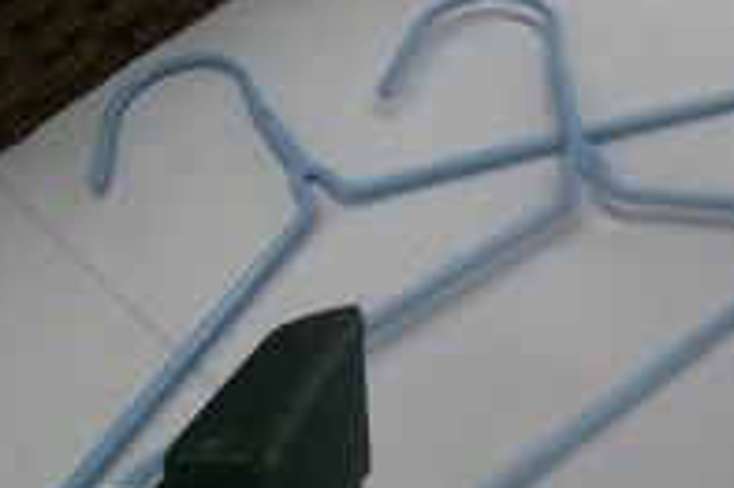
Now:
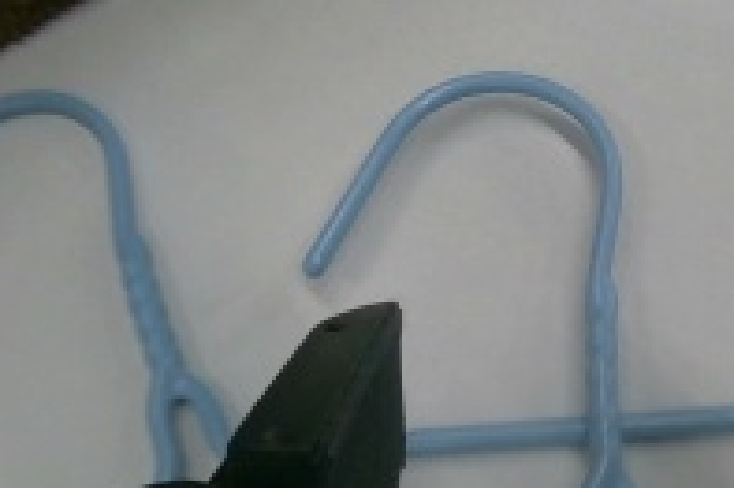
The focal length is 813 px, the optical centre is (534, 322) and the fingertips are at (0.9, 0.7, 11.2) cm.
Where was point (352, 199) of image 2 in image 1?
[401, 57]
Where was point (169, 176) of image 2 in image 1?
[279, 81]
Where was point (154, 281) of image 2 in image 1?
[279, 124]
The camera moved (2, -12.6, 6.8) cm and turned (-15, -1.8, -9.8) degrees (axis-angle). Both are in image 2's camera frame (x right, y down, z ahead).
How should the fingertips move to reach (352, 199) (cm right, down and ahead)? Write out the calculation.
Match in image 1: (401, 57)
Lens distortion: small
With the camera's turn undone = (401, 57) rotated by (15, 1.8, 9.8) degrees = (484, -225)
Shift in y = -225 - 199 = -424 px
Pixels from centre = -225 - 322 = -547 px
Depth = (focal length × move down - pixels from centre × move ahead) / shift = (813 × (-12.6) - (-547) × 6.8) / (-424) = (-10243.8 - (-3719.6)) / (-424) = -6524.2 / (-424) = 15.4 cm
Right of the camera = (x - centre x) × depth / focal length = (352 - 534) × 15.4 / 813 = -3.4 cm
Down from the camera = (y - centre y) × depth / focal length = (199 - 322) × 15.4 / 813 = -2.3 cm
From the fingertips = (right, down, depth) - fingertips = (-3.4, -2.3, 15.4) - (0.9, 0.7, 11.2) = (-4.3, -3.0, 4.2) cm
Is that point where the fingertips would close? no
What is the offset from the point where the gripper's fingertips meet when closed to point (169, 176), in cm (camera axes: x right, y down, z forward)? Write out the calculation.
Match in image 1: (279, 81)
Lens distortion: small
With the camera's turn undone = (279, 81) rotated by (15, 1.8, 9.8) degrees = (345, -217)
Shift in y = -217 - 176 = -393 px
Pixels from centre = -217 - 322 = -539 px
Depth = (focal length × move down - pixels from centre × move ahead) / shift = (813 × (-12.6) - (-539) × 6.8) / (-393) = (-10243.8 - (-3665.2)) / (-393) = -6578.6 / (-393) = 16.7 cm
Right of the camera = (x - centre x) × depth / focal length = (169 - 534) × 16.7 / 813 = -7.5 cm
Down from the camera = (y - centre y) × depth / focal length = (176 - 322) × 16.7 / 813 = -3.0 cm
From the fingertips = (right, down, depth) - fingertips = (-7.5, -3.0, 16.7) - (0.9, 0.7, 11.2) = (-8.4, -3.7, 5.5) cm
Is that point where the fingertips would close? no
